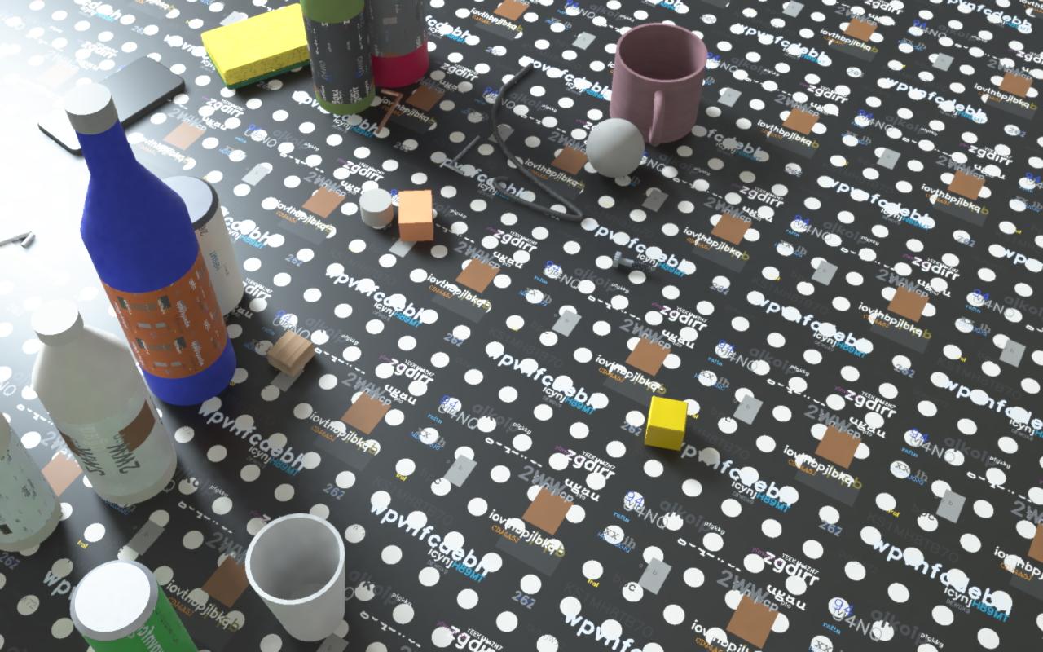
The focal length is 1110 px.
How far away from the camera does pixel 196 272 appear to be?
0.831 m

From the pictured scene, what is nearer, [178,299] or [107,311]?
[178,299]

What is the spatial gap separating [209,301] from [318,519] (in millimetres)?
210

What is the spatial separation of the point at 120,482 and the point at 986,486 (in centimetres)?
68.1

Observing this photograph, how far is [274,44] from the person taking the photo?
116.8cm

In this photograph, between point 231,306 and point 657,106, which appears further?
point 657,106

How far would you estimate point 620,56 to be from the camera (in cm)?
111.4

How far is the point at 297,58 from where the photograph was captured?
3.851ft

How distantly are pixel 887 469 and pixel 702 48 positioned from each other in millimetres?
451

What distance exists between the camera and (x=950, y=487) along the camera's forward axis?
0.889 metres

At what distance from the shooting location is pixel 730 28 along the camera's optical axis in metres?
1.236

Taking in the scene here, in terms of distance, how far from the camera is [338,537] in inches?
29.77

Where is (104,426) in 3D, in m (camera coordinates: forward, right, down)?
(0.783, -0.295, 0.071)

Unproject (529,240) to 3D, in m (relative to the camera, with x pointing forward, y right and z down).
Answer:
(1.042, 0.007, -0.081)

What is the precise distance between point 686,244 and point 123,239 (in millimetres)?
511

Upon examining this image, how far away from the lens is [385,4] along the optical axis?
3.558 ft

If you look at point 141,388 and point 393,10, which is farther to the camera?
point 393,10
